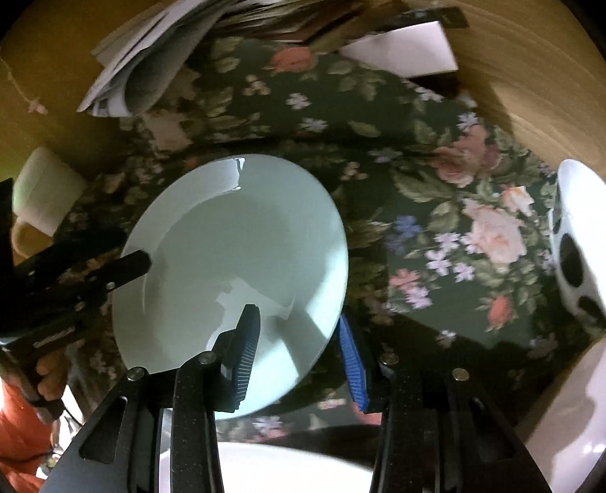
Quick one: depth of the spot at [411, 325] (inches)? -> 4.7 in
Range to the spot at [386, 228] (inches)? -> 5.7 in
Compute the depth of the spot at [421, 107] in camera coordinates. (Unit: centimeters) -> 11.0 cm
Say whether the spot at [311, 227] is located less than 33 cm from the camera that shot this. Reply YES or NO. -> YES
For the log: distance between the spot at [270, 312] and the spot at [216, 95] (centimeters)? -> 13.8 cm
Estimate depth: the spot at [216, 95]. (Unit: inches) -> 5.0 in
